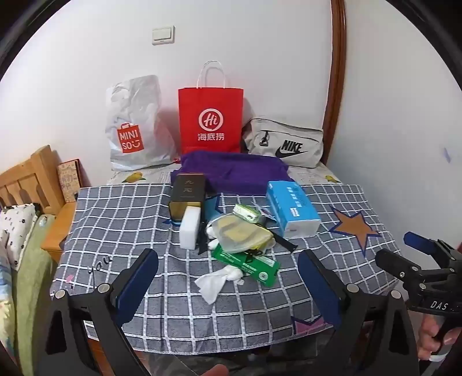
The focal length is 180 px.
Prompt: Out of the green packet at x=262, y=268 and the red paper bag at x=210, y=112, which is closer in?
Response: the green packet

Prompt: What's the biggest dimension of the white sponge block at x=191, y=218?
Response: 3.5 inches

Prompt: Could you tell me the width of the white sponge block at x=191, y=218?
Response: 1.3 inches

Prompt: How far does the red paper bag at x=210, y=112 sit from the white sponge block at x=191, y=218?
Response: 16.1 inches

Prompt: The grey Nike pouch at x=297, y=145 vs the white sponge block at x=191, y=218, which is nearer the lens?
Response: the white sponge block

